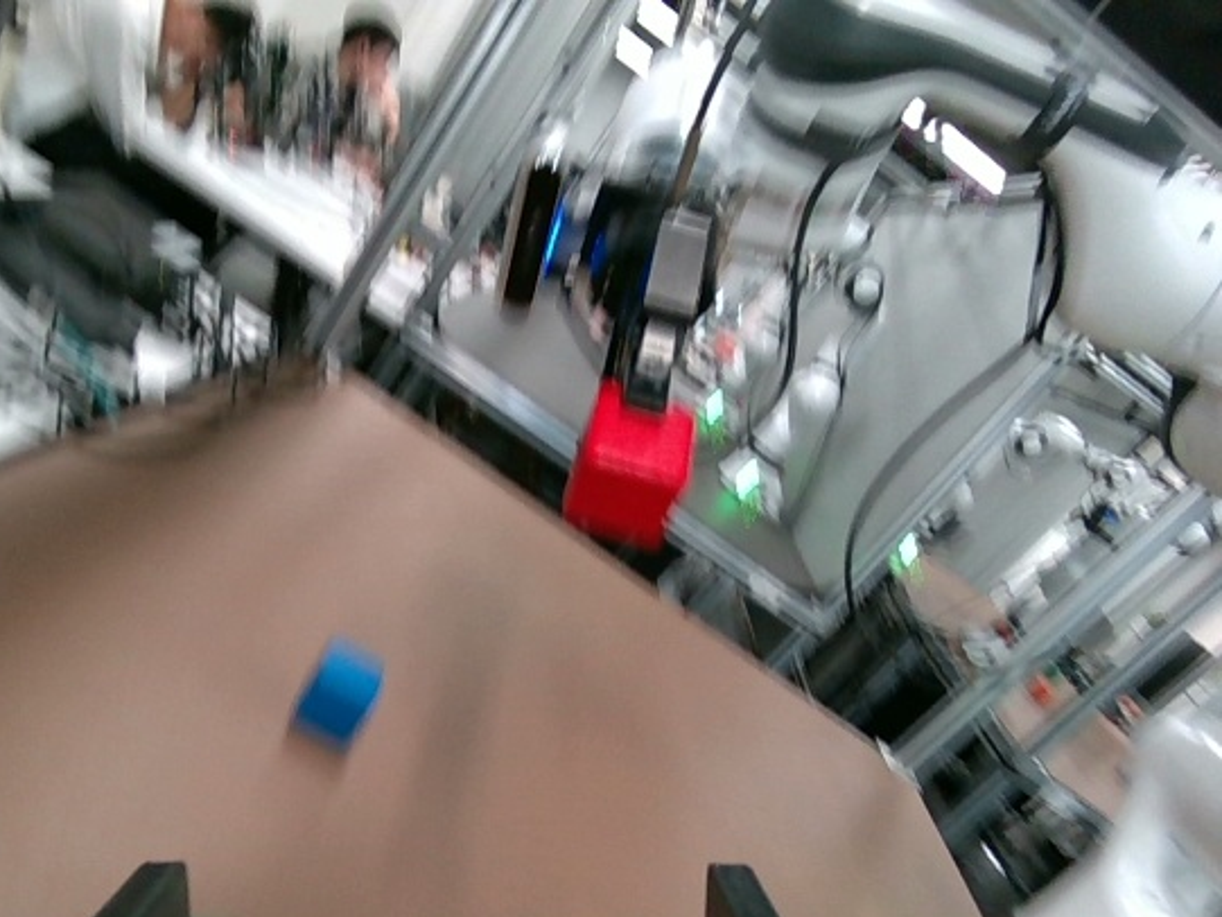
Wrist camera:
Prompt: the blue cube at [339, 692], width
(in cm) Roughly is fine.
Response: 5 cm

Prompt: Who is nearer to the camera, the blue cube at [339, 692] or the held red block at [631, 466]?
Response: The held red block

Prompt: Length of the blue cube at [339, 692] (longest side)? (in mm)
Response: 79 mm

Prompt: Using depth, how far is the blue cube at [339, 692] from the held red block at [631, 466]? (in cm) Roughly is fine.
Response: 39 cm

